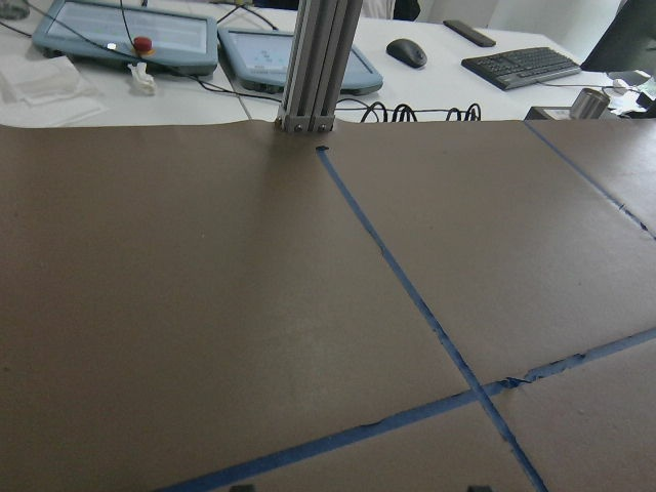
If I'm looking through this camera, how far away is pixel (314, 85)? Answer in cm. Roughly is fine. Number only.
56

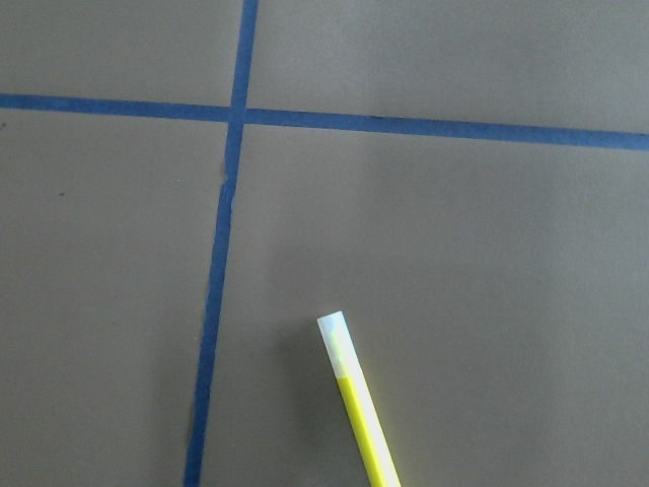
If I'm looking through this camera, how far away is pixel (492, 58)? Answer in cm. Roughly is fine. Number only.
29

